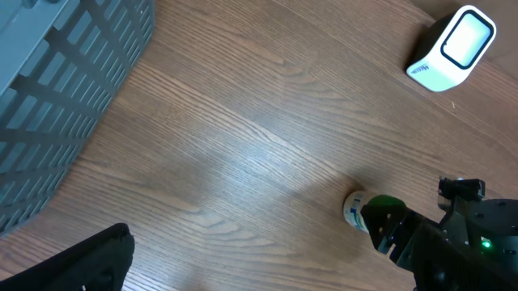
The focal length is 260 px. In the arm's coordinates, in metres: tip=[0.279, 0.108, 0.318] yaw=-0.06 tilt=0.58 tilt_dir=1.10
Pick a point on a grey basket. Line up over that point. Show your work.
Grey basket: at (74, 41)
Spot straight below the gripper: (206, 181)
Error right in the image ≈ -0.110 m
Error up in the image ≈ 0.117 m
Image right, in the arm's axes = (cos(yaw), sin(yaw)) = (cos(-0.06), sin(-0.06)) = (0.998, -0.060)
Image up, in the arm's axes = (-sin(yaw), cos(yaw)) = (0.060, 0.998)
Move = error right × image right + error up × image up = -0.110 × (0.998, -0.060) + 0.117 × (0.060, 0.998) = (-0.103, 0.123) m
New position = tip + move = (0.279, 0.108) + (-0.103, 0.123) = (0.176, 0.231) m
Distance to move = √((-0.103)² + 0.123²) = 0.160 m
Lined up before moving (within 0.02 m)? 0.160 ≥ 0.02, so no
